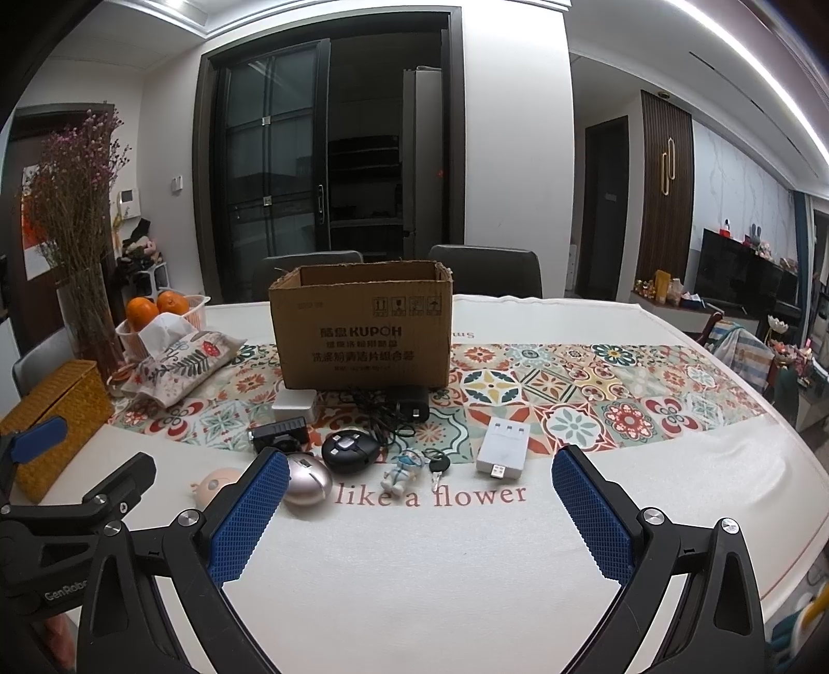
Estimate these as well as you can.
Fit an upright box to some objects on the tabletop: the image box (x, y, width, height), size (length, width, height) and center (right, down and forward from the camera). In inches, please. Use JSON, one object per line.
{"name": "astronaut keychain", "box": [381, 449, 43, 49], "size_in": [1.6, 0.9, 1.0], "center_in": [-0.5, 5.1, 11.0]}
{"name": "black computer mouse", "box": [322, 429, 60, 46], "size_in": [2.0, 2.0, 1.1], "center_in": [-2.6, 4.7, 11.9]}
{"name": "white power adapter", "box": [476, 417, 55, 62], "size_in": [3.1, 1.8, 0.7], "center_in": [3.7, 4.7, 12.2]}

